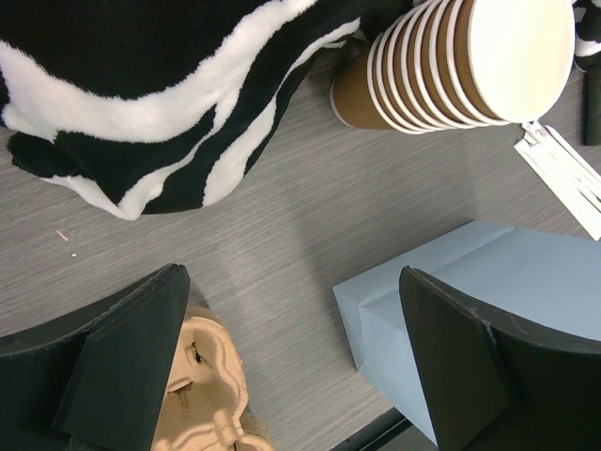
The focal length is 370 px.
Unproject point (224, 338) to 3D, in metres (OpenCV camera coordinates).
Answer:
(-0.058, 0.084, 0.277)

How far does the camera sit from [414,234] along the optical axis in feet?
1.39

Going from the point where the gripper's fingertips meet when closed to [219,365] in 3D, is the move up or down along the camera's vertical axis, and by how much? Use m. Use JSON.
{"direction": "down", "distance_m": 0.088}

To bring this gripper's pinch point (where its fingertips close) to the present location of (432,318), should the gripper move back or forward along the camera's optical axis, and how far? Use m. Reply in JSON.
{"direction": "back", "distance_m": 0.035}

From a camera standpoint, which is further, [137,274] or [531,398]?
[137,274]

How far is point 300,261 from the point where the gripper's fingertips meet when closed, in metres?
0.23

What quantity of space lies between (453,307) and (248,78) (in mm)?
194

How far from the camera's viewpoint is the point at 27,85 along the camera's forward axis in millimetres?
196

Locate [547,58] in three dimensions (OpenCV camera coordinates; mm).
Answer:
(146, -100, 216)

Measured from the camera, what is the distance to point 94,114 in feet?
0.67

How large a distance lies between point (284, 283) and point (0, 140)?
10.14 inches

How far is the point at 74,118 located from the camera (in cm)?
20.5

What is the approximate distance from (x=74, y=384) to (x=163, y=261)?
26.1cm

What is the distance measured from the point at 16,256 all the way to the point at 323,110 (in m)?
0.29

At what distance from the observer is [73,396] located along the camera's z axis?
74mm

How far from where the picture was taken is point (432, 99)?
23.2cm

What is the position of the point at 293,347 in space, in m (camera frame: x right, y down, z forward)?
(-0.008, 0.125, 0.385)

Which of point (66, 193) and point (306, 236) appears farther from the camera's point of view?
point (306, 236)

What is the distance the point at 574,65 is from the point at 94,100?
0.57m

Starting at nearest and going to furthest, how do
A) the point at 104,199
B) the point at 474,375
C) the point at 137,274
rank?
the point at 474,375, the point at 104,199, the point at 137,274

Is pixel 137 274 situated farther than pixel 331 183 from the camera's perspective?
No

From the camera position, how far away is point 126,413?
9.6 cm

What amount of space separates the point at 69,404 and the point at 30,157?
0.802 feet

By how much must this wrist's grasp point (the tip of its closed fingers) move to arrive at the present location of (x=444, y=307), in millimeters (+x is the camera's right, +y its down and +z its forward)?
(44, 5, -45)

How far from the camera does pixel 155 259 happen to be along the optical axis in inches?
12.63

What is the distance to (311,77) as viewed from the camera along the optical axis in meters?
0.35

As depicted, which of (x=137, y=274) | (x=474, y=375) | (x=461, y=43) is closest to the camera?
(x=474, y=375)
